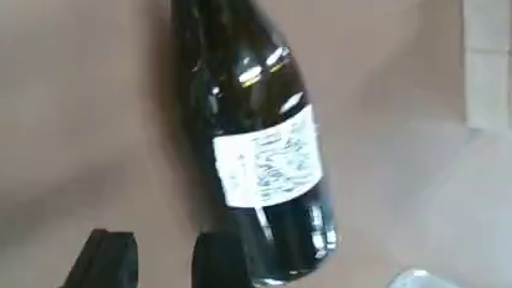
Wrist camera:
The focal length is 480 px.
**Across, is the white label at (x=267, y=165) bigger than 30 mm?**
yep

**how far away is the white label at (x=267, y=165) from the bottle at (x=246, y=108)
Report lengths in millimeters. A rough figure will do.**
36 mm

